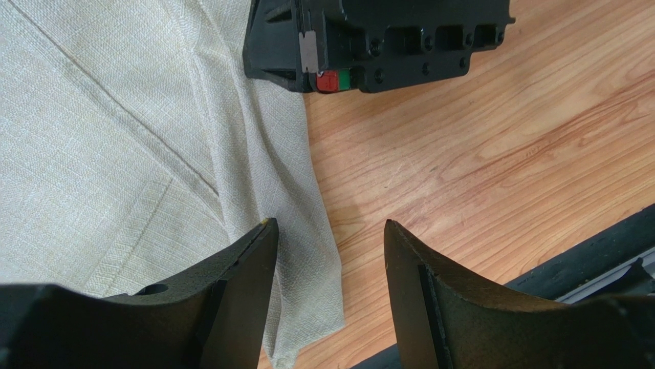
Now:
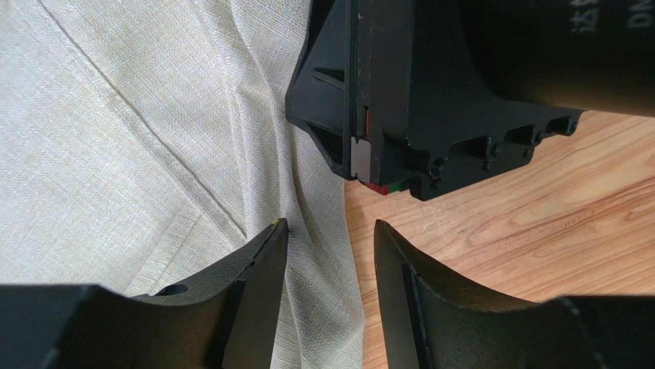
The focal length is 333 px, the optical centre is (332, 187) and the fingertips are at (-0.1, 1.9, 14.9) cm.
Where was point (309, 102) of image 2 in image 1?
[265, 49]
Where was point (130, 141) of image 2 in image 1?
[93, 113]
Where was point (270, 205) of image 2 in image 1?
[238, 160]
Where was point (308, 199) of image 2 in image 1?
[277, 150]
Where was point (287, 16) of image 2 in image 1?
out of view
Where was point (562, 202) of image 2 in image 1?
[521, 134]
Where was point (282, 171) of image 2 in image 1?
[248, 123]
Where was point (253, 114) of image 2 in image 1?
[213, 73]
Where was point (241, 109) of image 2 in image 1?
[201, 70]
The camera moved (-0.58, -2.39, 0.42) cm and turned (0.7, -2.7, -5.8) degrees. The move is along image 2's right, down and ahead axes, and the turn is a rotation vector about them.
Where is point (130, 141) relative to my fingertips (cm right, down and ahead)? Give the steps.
Same point in image 1: (93, 113)
Lens distortion: small
Corrected for the turn = (93, 113) rotated by (-0.7, 2.7, 5.8) degrees = (125, 97)
Disparity in y = 97 − 141 = -44 px
Pixels from centre = 97 − 187 = -90 px
Depth = (focal length × move down − pixels from centre × move ahead) ÷ disparity = (333 × (-2.39) − (-90) × 0.42) ÷ (-44) = (-795.87 − (-37.8)) ÷ (-44) = -758.07 ÷ (-44) = 17.2 cm
Right of the camera = (x − centre x) × depth ÷ focal length = (130 − 332) × 17.2 ÷ 333 = -10.4 cm
Down from the camera = (y − centre y) × depth ÷ focal length = (141 − 187) × 17.2 ÷ 333 = -2.4 cm
Offset = (right, down, depth) − fingertips = (-10.4, -2.4, 17.2) − (-0.1, 1.9, 14.9) = (-10.3, -4.3, 2.3) cm
Between the fingers? no
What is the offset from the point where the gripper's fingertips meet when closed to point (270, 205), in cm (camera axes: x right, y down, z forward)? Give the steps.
Same point in image 1: (238, 160)
Lens distortion: small
Corrected for the turn = (238, 160) rotated by (-0.7, 2.7, 5.8) degrees = (258, 156)
Disparity in y = 156 − 205 = -49 px
Pixels from centre = 156 − 187 = -31 px
Depth = (focal length × move down − pixels from centre × move ahead) ÷ disparity = (333 × (-2.39) − (-31) × 0.42) ÷ (-49) = (-795.87 − (-13.02)) ÷ (-49) = -782.85 ÷ (-49) = 16.0 cm
Right of the camera = (x − centre x) × depth ÷ focal length = (270 − 332) × 16.0 ÷ 333 = -3.0 cm
Down from the camera = (y − centre y) × depth ÷ focal length = (205 − 187) × 16.0 ÷ 333 = 0.9 cm
Offset = (right, down, depth) − fingertips = (-3.0, 0.9, 16.0) − (-0.1, 1.9, 14.9) = (-2.9, -1.0, 1.1) cm
Between the fingers? maybe
